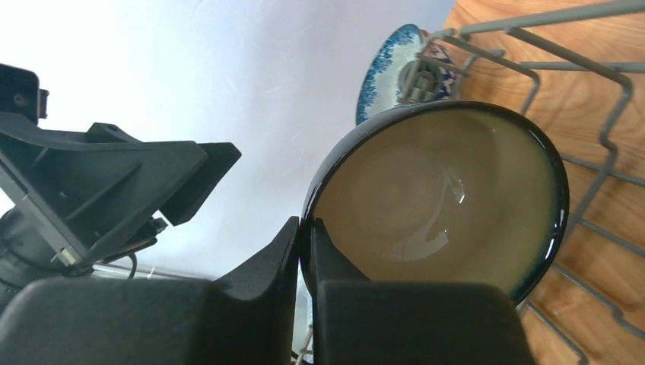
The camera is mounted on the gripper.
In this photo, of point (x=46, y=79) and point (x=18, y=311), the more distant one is point (x=46, y=79).
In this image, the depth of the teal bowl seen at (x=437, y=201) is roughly 6.3 inches.
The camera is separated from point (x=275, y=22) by 17.5 inches.
